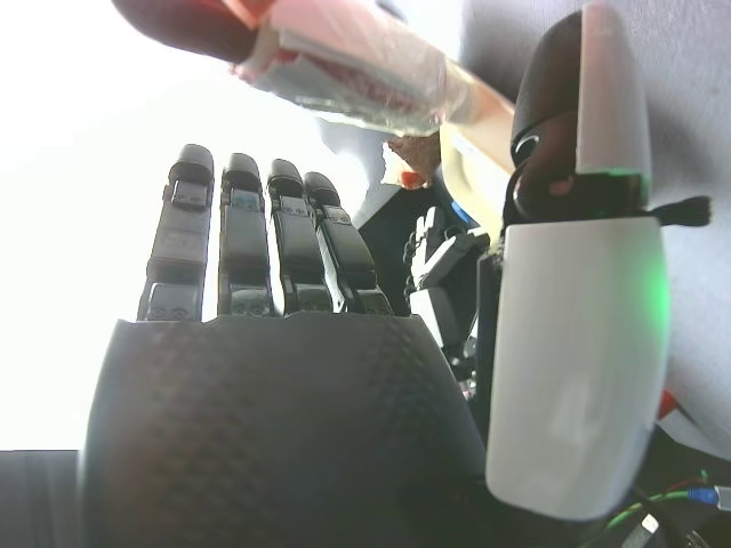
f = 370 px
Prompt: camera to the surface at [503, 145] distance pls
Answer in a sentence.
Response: The camera sees the surface at [503, 145] at a depth of 17 cm.

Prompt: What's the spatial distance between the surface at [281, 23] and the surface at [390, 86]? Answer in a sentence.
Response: The segment joining the surface at [281, 23] and the surface at [390, 86] has a length of 4 cm.

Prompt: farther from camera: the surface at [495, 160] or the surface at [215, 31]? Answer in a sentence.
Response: Looking at the surface at [495, 160] and the surface at [215, 31], the one further back is the surface at [495, 160].

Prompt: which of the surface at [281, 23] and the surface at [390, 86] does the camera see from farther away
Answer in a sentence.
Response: Comparing the surface at [281, 23] with the surface at [390, 86], the object at greater depth is the surface at [390, 86].

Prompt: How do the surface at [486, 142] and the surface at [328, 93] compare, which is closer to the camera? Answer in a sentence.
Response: Comparing the surface at [486, 142] and the surface at [328, 93], the smaller distance from the camera belongs to the surface at [328, 93].

